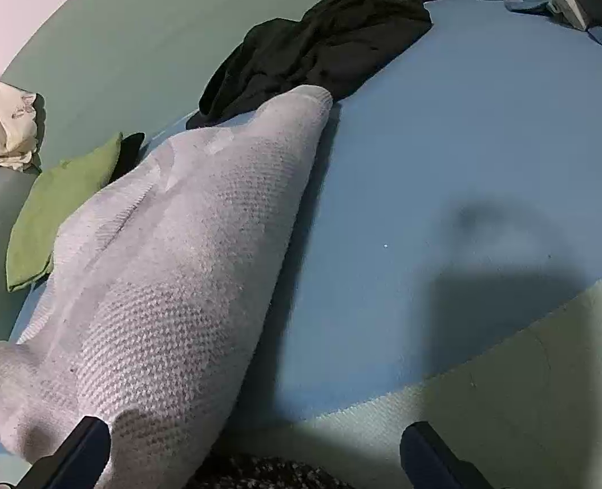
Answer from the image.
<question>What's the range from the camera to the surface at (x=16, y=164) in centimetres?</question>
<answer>54.1 centimetres.</answer>
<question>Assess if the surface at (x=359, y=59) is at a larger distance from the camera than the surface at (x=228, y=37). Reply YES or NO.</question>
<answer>NO.</answer>
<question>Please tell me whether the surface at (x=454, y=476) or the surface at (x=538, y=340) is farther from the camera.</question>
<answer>The surface at (x=538, y=340).</answer>
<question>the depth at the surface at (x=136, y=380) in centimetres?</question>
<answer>11.9 centimetres.</answer>
